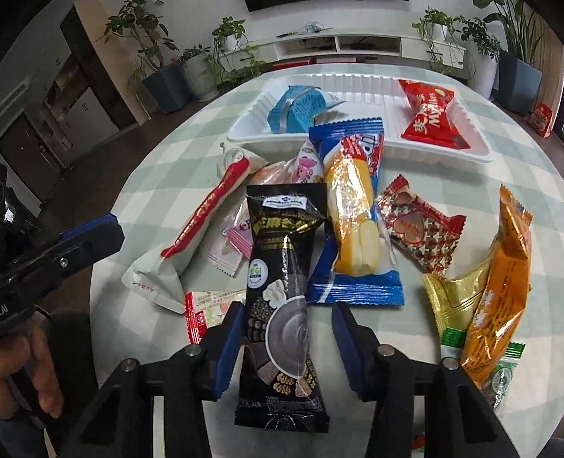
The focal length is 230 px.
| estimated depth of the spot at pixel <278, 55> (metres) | 1.487 |
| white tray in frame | Yep. |
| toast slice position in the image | Not in the image. |
